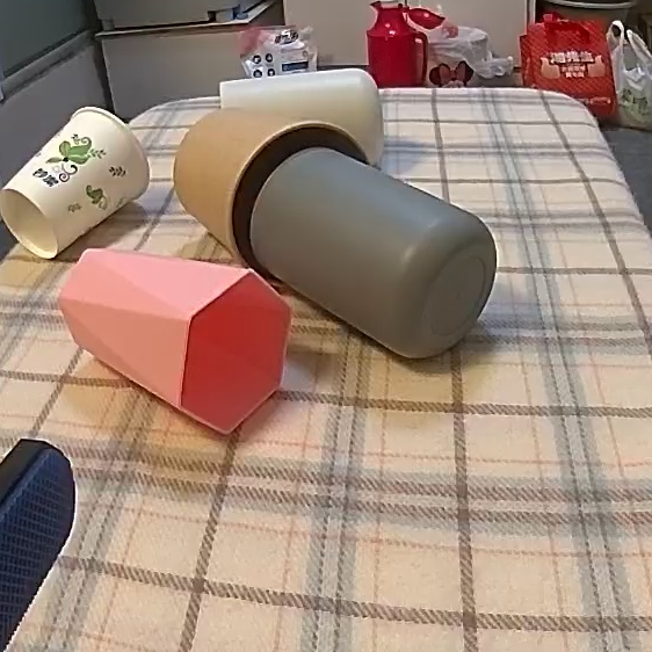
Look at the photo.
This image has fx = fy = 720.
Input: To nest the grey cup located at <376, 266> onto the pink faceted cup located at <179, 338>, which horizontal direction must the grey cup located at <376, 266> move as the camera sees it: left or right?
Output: Left
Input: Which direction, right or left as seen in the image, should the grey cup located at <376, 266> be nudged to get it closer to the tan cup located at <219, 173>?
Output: Left
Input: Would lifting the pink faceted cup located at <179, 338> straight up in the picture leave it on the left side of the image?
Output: Yes
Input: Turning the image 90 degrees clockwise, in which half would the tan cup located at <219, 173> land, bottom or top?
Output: Top
